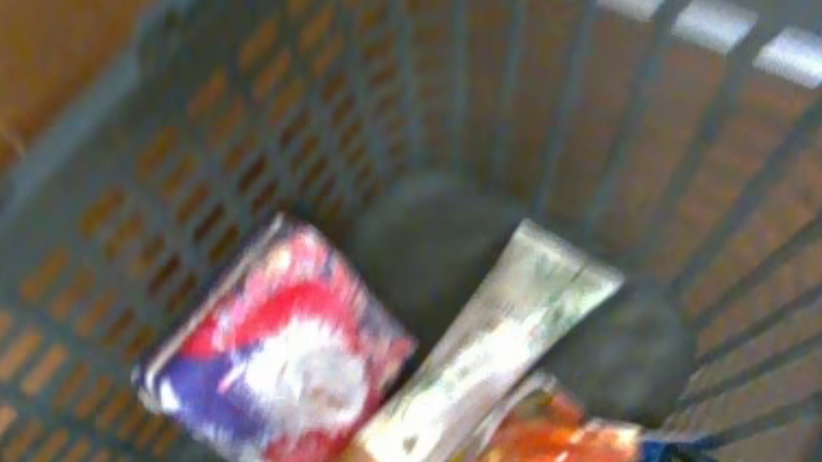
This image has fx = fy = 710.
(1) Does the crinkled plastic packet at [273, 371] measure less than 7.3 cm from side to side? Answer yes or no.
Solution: no
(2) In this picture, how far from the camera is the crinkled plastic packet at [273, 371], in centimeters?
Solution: 37.8 cm
